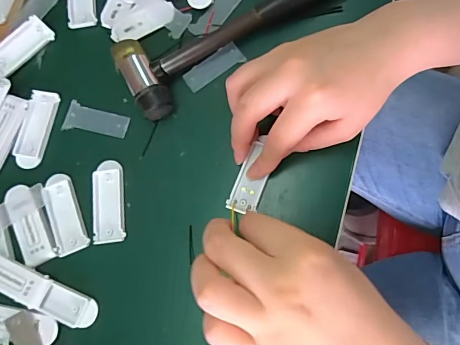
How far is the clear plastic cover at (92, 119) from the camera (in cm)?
30.5
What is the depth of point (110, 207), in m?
0.286
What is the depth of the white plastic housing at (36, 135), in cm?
30.2
